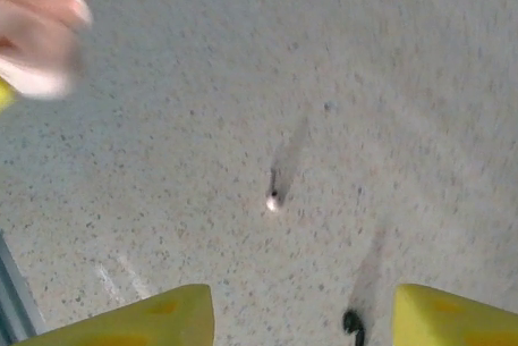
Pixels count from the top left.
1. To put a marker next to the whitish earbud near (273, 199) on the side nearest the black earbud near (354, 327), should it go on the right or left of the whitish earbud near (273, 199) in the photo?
Right
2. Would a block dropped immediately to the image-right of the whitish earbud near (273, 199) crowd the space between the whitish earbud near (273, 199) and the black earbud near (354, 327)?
Yes
